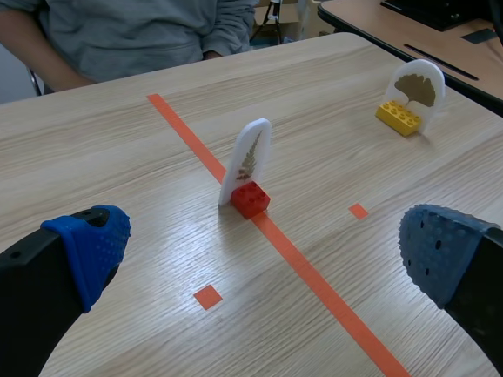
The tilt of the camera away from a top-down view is 43°.
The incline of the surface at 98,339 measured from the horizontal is 0°.
